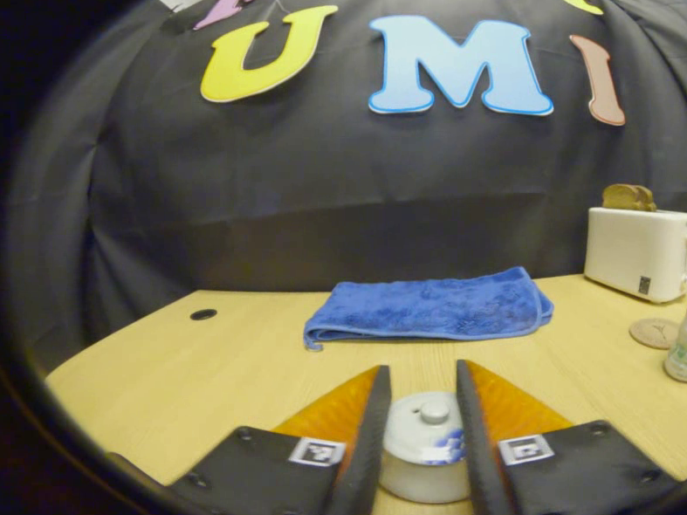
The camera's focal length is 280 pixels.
- checking depth order, the wooden desk at (206, 373) or the spot at pixel (416, 206) nearer the camera?
[A] the spot at pixel (416, 206)
[B] the wooden desk at (206, 373)
- B
- Compare the depth of the glazed white teapot at (424, 451) and the spot at pixel (215, 201). Which is farther?
[A] the spot at pixel (215, 201)
[B] the glazed white teapot at (424, 451)
- A
- What is the depth value of the spot at pixel (280, 444)?
[A] 1.3 in
[B] 2.8 in
- B
